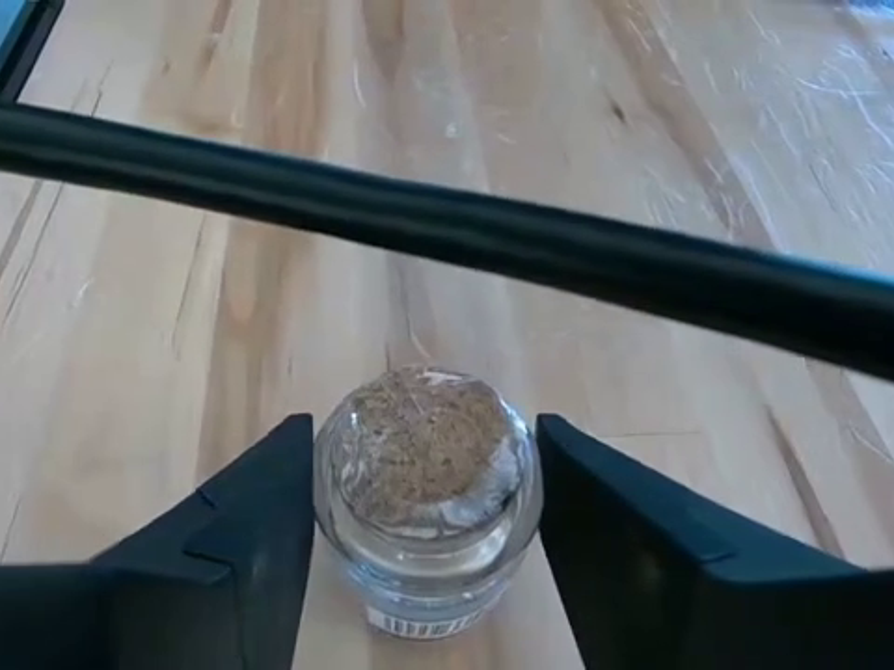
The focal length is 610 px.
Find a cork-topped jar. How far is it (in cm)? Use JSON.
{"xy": [429, 494], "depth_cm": 9.4}
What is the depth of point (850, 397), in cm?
16.1
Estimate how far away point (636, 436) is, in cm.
15.7
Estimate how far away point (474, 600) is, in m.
0.10
